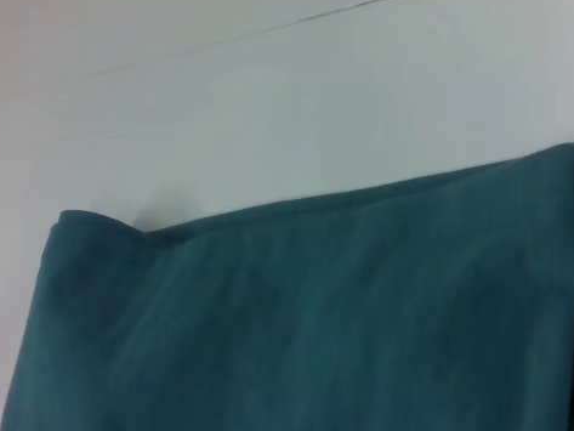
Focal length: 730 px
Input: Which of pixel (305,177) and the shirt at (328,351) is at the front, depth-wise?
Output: The shirt at (328,351).
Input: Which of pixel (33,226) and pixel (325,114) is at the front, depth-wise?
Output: Pixel (325,114).
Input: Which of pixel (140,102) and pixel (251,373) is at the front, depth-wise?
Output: Pixel (251,373).
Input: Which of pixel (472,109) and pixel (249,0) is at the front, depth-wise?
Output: Pixel (472,109).
